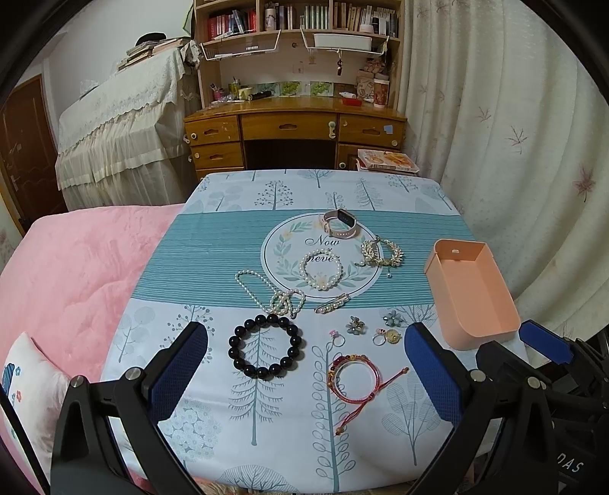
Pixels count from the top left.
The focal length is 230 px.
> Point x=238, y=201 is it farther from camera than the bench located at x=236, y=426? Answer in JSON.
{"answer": true}
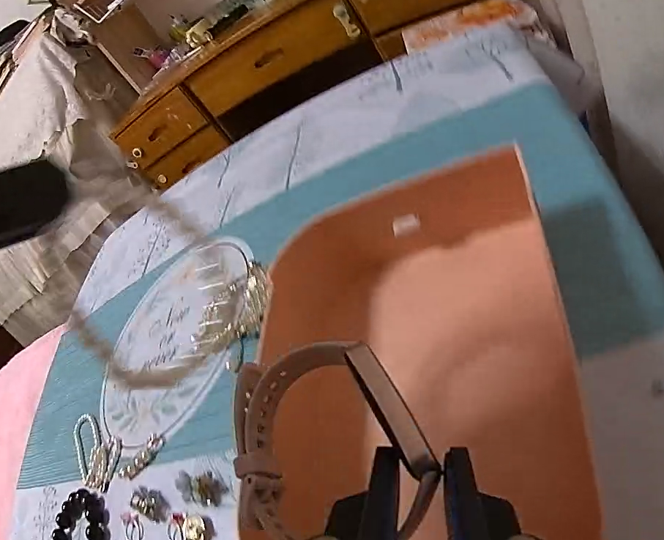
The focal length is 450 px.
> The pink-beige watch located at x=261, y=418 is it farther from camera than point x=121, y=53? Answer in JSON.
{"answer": false}
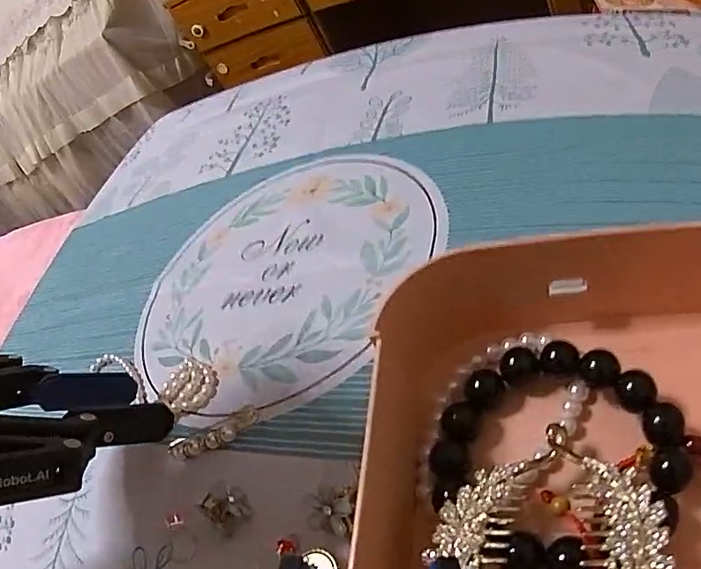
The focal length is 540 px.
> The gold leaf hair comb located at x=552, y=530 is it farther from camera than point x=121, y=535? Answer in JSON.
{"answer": false}
